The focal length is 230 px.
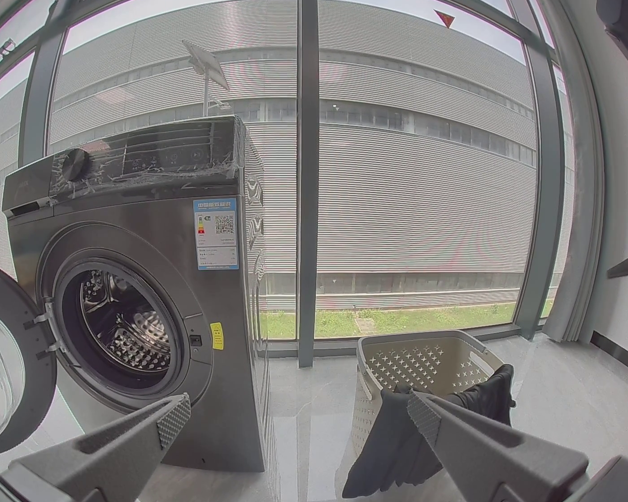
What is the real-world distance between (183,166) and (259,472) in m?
0.771

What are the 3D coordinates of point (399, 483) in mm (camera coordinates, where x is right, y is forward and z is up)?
(199, 335, -485)

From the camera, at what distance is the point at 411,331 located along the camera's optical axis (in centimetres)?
120.8

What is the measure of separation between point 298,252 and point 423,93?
0.985 metres

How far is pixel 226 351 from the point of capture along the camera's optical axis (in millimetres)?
378

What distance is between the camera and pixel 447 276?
1.181 metres

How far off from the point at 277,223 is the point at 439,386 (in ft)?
2.926

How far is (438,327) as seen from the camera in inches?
48.43

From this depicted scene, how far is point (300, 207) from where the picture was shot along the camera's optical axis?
2.854 ft

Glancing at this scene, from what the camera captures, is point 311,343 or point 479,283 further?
point 479,283

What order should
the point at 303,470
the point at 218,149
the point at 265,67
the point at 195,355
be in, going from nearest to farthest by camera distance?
the point at 218,149 → the point at 195,355 → the point at 303,470 → the point at 265,67

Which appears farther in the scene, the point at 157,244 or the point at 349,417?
the point at 349,417

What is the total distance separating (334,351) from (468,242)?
3.014 feet

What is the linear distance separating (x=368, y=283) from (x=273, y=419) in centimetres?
74.7

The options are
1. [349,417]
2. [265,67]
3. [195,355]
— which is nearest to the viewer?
[195,355]

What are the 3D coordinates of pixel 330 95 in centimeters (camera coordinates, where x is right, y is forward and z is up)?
(8.1, 93.8, 68.6)

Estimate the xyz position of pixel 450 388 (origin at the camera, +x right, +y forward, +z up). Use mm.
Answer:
(471, 643, -447)

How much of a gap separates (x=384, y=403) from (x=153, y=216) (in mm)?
537

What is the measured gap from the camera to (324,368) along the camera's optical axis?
1.007 metres

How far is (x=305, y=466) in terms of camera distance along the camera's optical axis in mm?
507

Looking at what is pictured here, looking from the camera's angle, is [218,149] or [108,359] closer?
[218,149]

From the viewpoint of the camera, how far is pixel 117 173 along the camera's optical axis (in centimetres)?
29.2

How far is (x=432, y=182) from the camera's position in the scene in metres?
1.066
